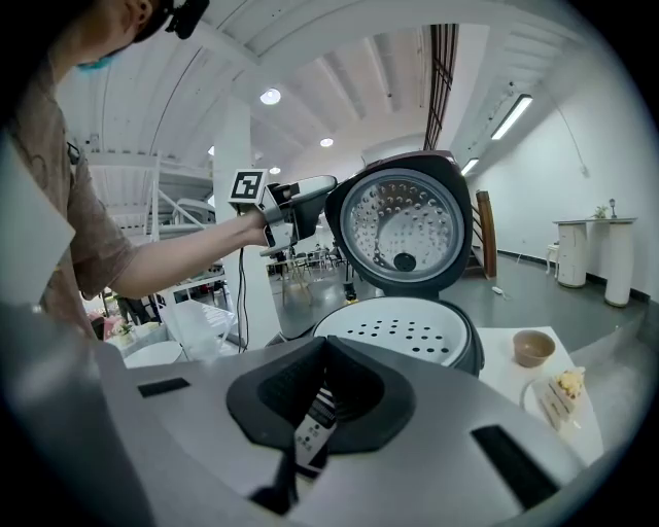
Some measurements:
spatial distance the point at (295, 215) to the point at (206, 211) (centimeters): 127.6
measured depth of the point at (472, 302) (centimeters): 137.1
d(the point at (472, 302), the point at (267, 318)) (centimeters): 214.1
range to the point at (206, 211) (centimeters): 106.5
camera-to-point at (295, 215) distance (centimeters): 28.6
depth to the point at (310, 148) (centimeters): 688.5
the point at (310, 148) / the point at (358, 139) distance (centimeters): 248.2
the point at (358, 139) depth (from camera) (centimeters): 599.0
